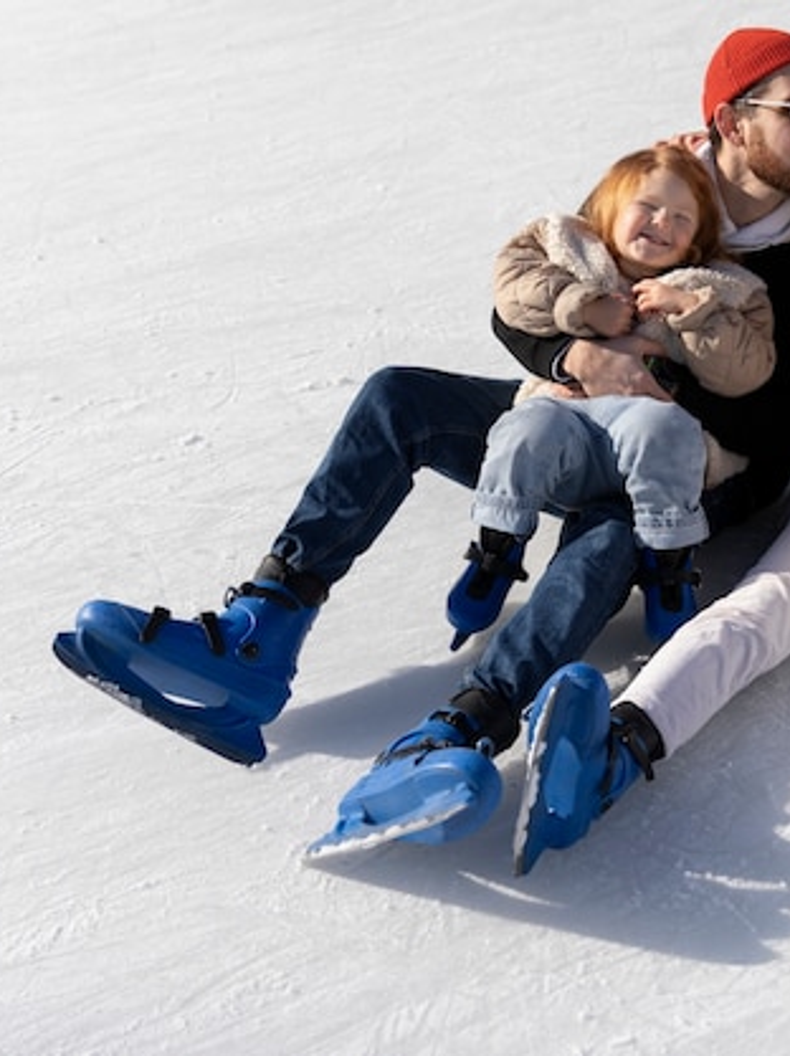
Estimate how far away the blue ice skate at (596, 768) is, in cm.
253.7
